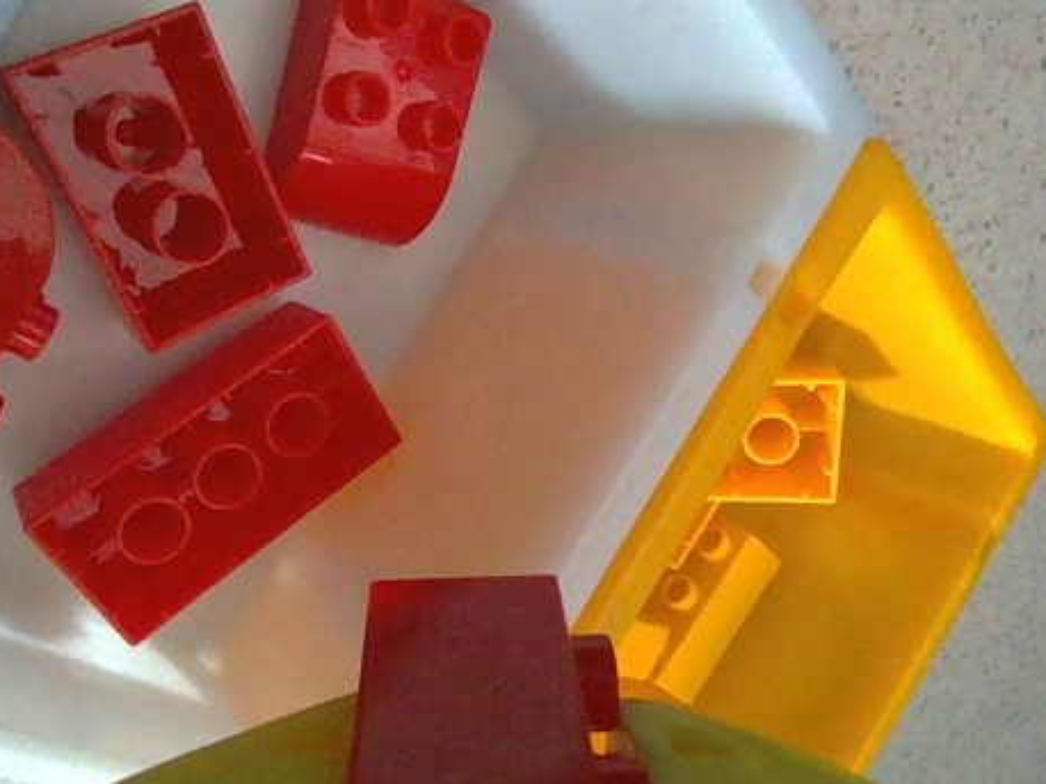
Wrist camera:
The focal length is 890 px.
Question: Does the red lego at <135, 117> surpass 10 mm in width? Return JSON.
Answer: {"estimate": true}

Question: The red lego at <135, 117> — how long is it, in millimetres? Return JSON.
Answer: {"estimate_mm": 47}

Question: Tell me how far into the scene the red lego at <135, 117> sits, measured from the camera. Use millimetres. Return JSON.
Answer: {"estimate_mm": 146}

